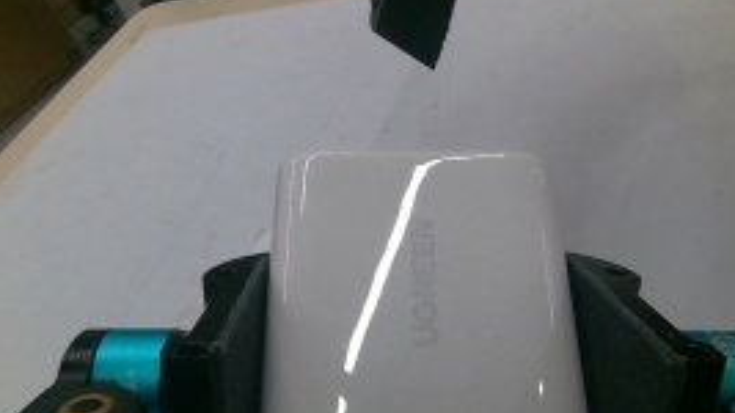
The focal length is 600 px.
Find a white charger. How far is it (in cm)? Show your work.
Location: (422, 384)
Endpoints: (265, 366), (579, 366)
Apparent size = 579 - 265 = 314 px
Real size ~ 4.0 cm
Depth = focal length * real size / apparent size = 600 * 4.0 / 314 = 7.6 cm
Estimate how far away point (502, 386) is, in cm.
7.4
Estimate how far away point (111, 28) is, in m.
2.611
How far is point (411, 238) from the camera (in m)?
0.082
